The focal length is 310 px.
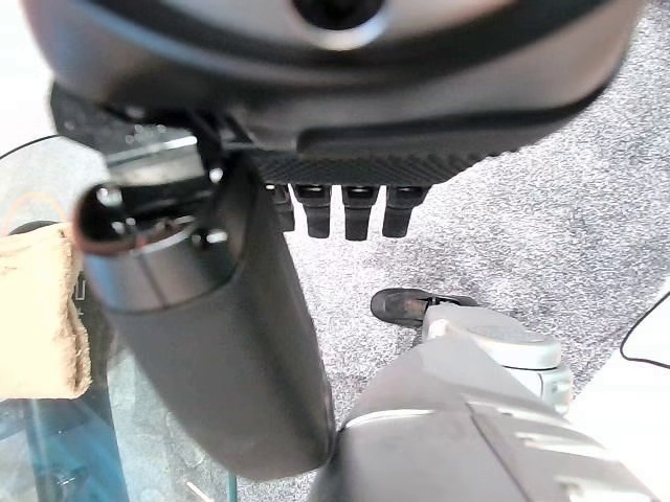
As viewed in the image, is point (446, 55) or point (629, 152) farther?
point (629, 152)

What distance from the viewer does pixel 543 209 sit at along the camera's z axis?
1.904ft

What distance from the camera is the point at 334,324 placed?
2.167 ft

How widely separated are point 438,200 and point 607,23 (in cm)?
60.5

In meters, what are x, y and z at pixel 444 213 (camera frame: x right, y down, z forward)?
(0.214, -0.093, 0.618)

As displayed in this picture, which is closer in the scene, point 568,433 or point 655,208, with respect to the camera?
point 568,433

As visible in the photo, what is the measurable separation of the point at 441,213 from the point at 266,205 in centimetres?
60.0

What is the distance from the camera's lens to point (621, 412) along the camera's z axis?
0.54 meters

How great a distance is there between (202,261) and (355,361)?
0.63 metres

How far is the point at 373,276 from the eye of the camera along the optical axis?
646 millimetres

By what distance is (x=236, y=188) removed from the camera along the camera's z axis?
0.201ft

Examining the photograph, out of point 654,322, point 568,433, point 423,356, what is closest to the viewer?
point 568,433

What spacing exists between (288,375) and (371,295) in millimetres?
573

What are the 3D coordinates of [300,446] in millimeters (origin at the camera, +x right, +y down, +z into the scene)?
(-10, 55, 93)

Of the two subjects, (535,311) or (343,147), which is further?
(535,311)

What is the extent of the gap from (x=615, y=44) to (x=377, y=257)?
0.60 metres

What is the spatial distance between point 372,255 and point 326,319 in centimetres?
16.6

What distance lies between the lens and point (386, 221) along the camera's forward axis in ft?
0.46

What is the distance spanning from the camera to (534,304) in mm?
581

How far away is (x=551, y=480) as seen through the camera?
78mm

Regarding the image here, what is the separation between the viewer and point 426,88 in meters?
0.05

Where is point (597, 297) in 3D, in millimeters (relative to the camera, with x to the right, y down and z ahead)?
(467, 65, 562)

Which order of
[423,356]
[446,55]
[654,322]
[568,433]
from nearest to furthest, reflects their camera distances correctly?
[446,55]
[568,433]
[423,356]
[654,322]
